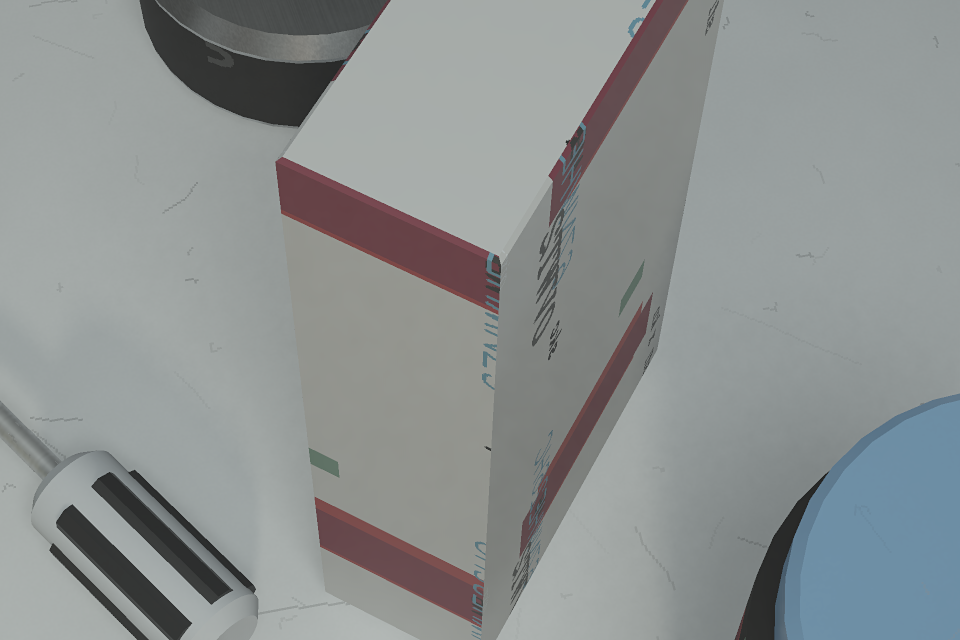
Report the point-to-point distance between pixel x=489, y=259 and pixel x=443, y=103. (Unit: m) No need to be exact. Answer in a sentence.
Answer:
Between pixel x=489, y=259 and pixel x=443, y=103, the distance is 0.03 meters.
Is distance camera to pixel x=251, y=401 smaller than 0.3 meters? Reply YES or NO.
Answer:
NO
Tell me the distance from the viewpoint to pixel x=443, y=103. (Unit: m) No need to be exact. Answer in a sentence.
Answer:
The range from the camera to pixel x=443, y=103 is 0.31 meters.
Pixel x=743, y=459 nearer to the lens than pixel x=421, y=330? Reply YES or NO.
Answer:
NO
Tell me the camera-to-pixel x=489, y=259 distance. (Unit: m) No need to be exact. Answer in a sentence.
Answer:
The depth of pixel x=489, y=259 is 0.30 meters.
